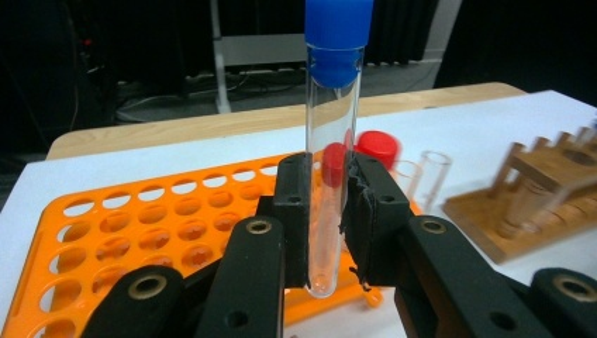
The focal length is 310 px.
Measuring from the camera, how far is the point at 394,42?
2360 mm

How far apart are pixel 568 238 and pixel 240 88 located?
1917 mm

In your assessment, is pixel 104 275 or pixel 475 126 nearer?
pixel 104 275

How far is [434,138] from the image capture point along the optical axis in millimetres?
396

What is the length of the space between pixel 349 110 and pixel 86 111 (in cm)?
148.3

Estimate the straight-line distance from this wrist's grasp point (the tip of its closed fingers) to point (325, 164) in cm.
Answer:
3.7

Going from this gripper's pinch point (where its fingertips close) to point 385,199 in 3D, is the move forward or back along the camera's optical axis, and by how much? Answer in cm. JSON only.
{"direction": "back", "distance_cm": 3.5}

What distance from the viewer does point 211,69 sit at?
6.850 ft

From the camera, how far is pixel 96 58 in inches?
61.01

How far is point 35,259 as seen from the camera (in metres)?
0.170

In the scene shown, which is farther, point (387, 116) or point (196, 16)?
point (196, 16)

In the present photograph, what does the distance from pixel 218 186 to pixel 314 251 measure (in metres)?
0.154

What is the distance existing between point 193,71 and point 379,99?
1.819 m

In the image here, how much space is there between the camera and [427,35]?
7.950ft

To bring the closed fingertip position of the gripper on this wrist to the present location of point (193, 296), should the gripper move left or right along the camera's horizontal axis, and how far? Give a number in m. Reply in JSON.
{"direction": "left", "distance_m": 0.033}

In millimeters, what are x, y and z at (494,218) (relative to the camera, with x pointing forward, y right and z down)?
(263, 170, 43)

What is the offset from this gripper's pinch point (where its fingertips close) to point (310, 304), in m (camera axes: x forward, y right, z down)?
(0.073, -0.002, 0.075)

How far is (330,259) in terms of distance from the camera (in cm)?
9.5

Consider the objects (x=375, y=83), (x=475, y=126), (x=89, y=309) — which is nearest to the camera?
(x=89, y=309)

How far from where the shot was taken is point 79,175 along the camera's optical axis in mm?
298

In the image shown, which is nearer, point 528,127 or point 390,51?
point 528,127

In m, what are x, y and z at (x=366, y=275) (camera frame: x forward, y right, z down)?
(0.085, 0.019, 0.030)

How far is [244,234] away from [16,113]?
1426 mm

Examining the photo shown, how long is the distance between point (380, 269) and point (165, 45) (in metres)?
1.640

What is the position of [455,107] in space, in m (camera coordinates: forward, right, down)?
(0.476, 0.245, -0.097)

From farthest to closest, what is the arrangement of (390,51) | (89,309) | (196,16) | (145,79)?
1. (390,51)
2. (196,16)
3. (145,79)
4. (89,309)

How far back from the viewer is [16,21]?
96.0 cm
